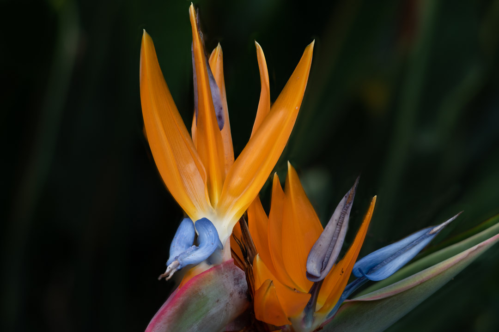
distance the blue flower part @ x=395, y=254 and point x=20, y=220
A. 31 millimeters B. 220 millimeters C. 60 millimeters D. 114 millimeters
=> B. 220 millimeters
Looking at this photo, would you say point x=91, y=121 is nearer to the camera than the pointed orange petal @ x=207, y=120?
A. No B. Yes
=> A. No
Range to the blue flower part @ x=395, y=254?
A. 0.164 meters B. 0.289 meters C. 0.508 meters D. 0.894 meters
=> B. 0.289 meters
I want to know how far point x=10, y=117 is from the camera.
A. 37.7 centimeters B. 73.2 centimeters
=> A. 37.7 centimeters
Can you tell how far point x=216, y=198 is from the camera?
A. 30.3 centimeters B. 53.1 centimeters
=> A. 30.3 centimeters
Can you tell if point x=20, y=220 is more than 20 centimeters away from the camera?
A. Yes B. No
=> A. Yes
